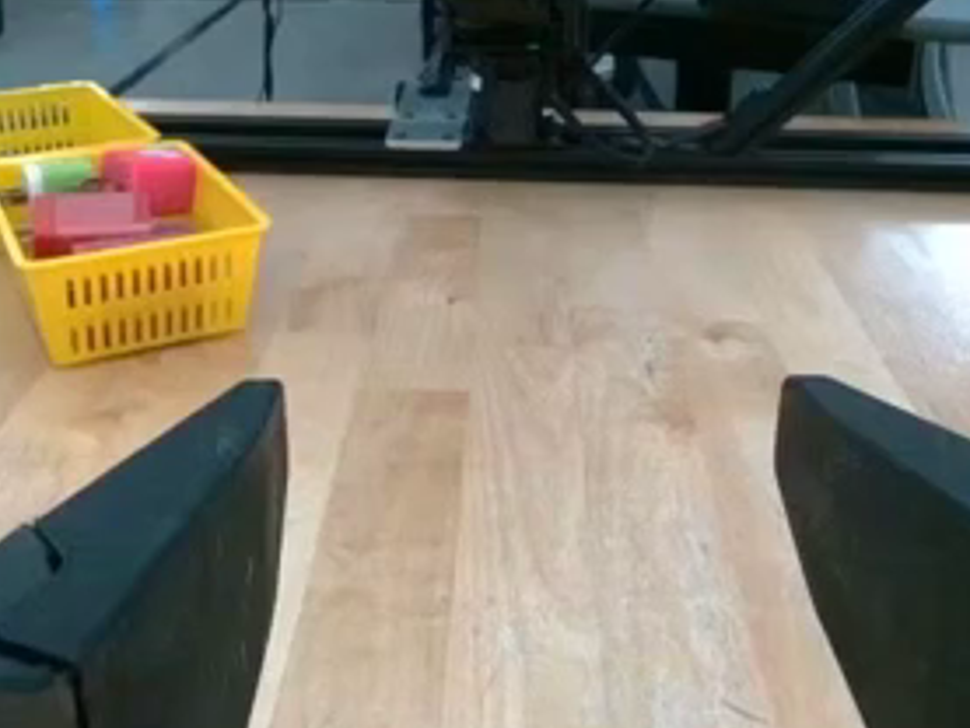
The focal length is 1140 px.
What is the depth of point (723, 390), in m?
0.49
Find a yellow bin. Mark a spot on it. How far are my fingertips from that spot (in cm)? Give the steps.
Where the fingertips would meet: at (527, 416), depth ≈ 11.0 cm
Yellow bin: at (127, 299), depth ≈ 49.5 cm
Ahead = object depth - fingertip depth = 49.5 - 11.0 = 38.5 cm
Right of the fingertips ≈ -13.8 cm
Down from the fingertips ≈ 1.6 cm
Straight-line distance = √(ahead² + right² + down²) = √(38.5² + (-13.8)² + 1.6²) = 40.9 cm
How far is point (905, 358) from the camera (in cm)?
51.7
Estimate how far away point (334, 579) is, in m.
0.37
